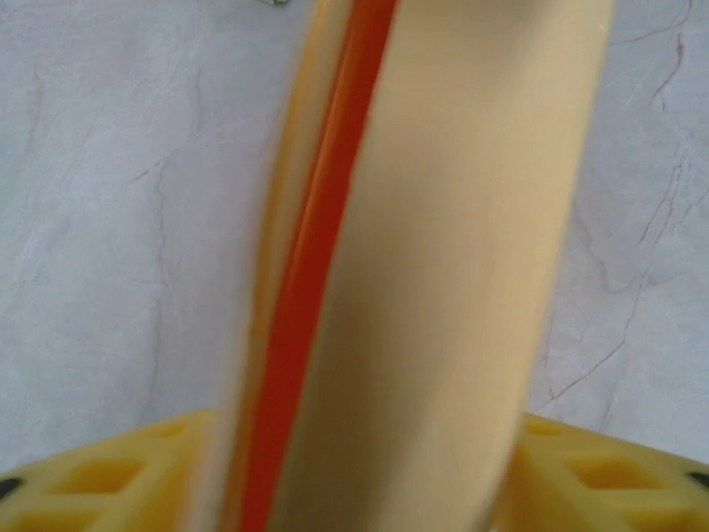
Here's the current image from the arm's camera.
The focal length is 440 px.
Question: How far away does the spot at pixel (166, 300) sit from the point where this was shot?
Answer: 21.9 centimetres

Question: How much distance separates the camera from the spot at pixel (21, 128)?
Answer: 28.9 centimetres

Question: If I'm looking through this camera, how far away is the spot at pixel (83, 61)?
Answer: 28.0 centimetres

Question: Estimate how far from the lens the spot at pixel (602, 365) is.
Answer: 15.0 centimetres

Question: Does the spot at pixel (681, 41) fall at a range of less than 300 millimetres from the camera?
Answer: Yep

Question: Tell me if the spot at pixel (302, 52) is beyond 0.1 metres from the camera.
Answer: Yep

